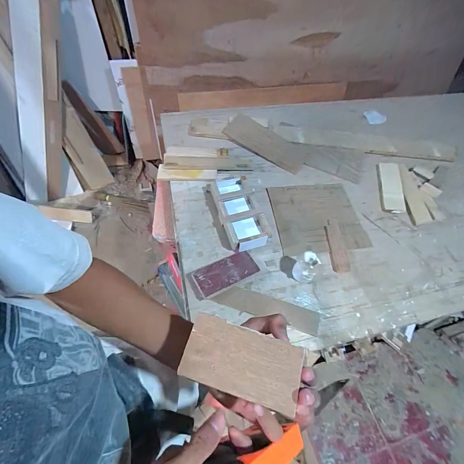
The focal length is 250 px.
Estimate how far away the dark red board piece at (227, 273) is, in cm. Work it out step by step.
Edges: (192, 289), (253, 259)
True span ≈ 20.5 cm
Span in the image = √((253 − 192)² + (289 − 259)²) = 68 px
Depth = focal length × true span ÷ span in the image = 250 × 20.5 ÷ 68 = 75.4 cm
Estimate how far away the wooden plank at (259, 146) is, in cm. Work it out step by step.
Edges: (228, 122), (302, 165)
True span ≈ 37.6 cm
Span in the image = √((302 − 228)² + (165 − 122)²) = 86 px
Depth = focal length × true span ÷ span in the image = 250 × 37.6 ÷ 86 = 109.3 cm
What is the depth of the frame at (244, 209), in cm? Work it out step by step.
Edges: (224, 178), (255, 248)
True span ≈ 26.4 cm
Span in the image = √((255 − 224)² + (248 − 178)²) = 77 px
Depth = focal length × true span ÷ span in the image = 250 × 26.4 ÷ 77 = 85.7 cm
